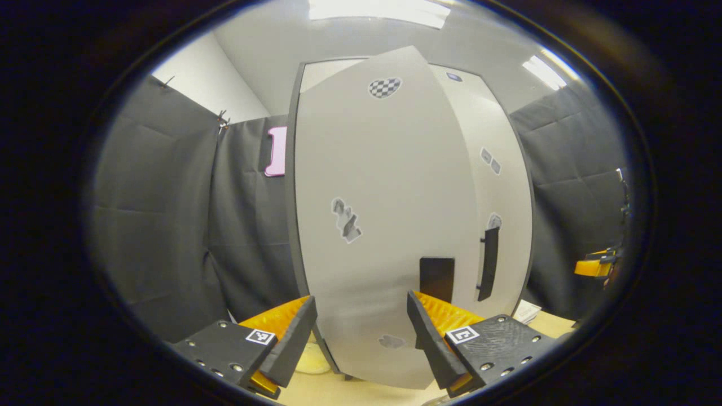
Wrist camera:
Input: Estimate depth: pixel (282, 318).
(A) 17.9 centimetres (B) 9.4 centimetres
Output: (B) 9.4 centimetres
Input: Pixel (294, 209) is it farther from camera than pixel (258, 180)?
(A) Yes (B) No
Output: (B) No
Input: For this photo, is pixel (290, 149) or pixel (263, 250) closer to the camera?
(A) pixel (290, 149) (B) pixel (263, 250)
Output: (A) pixel (290, 149)
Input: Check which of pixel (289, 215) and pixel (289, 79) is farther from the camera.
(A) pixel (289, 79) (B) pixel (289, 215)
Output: (A) pixel (289, 79)
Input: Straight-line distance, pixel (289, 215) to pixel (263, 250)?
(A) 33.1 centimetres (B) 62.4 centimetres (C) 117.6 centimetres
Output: (B) 62.4 centimetres
